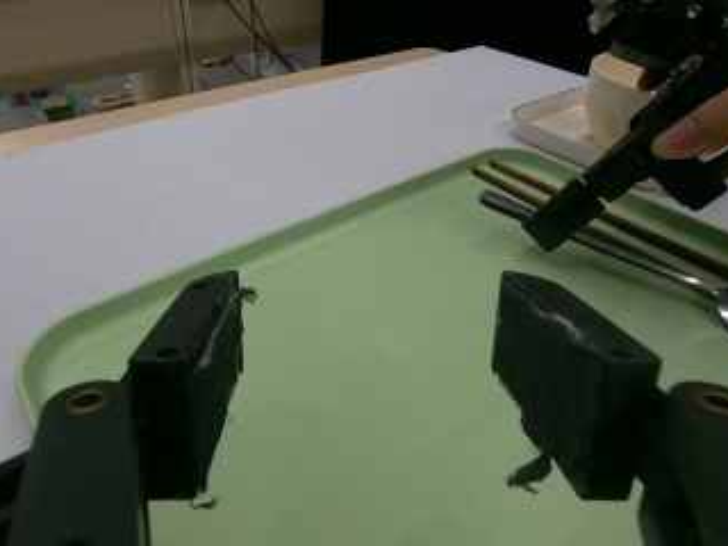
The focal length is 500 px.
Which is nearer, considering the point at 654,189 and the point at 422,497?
the point at 422,497

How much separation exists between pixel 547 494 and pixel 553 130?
363 mm

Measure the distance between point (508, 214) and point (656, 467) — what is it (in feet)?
0.832

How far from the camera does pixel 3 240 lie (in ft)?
0.918

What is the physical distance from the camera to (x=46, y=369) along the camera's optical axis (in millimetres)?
207

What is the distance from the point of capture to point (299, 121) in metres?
0.447

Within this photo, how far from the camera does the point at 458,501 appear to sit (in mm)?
184

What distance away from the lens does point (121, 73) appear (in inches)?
55.90

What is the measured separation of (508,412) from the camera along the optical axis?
216 mm

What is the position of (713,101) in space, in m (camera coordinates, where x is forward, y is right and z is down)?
(0.224, 0.151, -0.075)

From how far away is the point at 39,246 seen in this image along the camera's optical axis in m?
0.278

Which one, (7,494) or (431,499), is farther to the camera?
(431,499)

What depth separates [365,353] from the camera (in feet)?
0.769

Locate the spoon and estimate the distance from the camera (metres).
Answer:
[642,265], 0.299 metres

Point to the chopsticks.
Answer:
(610, 217)

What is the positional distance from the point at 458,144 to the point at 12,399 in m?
0.369

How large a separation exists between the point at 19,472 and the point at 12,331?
0.207 m

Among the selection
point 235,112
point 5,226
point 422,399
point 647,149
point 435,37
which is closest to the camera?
point 422,399

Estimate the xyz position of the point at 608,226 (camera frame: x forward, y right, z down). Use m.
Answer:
(0.342, 0.163, -0.031)
